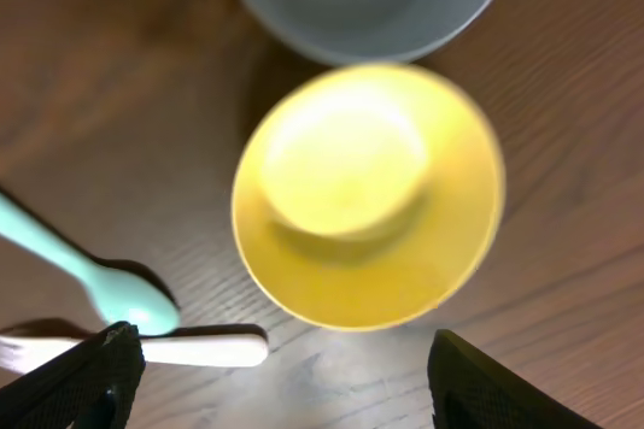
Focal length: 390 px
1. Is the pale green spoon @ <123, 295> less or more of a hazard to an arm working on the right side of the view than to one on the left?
less
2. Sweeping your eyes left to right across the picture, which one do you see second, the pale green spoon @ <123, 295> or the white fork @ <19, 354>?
the pale green spoon
